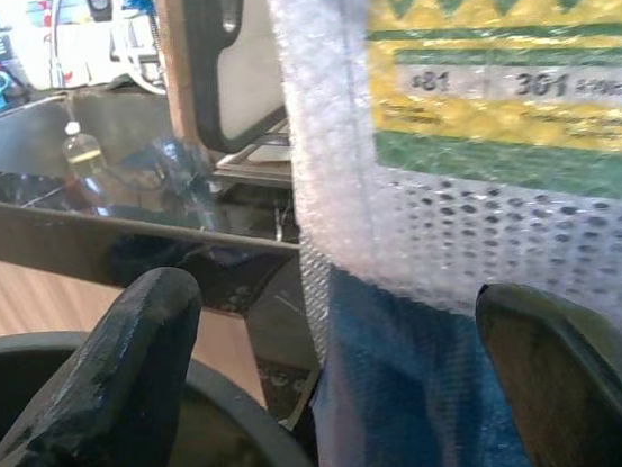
<question>Give me the depth of the spot at (293, 3).
A) 14 cm B) 21 cm</question>
<answer>A</answer>
<question>how far away is the spot at (539, 362) from the spot at (582, 115)
A) 4 cm B) 7 cm</question>
<answer>B</answer>
<question>When you look at this picture and think about how far things are from the camera, which would you say is nearer, the spot at (582, 115) or the spot at (539, 362)?
A) the spot at (582, 115) B) the spot at (539, 362)</question>
<answer>B</answer>
<question>depth of the spot at (362, 215)
A) 18 cm B) 11 cm</question>
<answer>A</answer>
<question>Tell me which of the spot at (246, 126) and the spot at (234, 368) is more distant from the lens.
A) the spot at (234, 368) B) the spot at (246, 126)</question>
<answer>A</answer>
<question>how far between the spot at (234, 368) and the spot at (293, 3)
A) 44 cm B) 119 cm C) 27 cm D) 73 cm</question>
<answer>A</answer>
<question>Estimate the distance that separates the spot at (246, 126) and the spot at (362, 215).
A) 42 cm B) 21 cm</question>
<answer>B</answer>
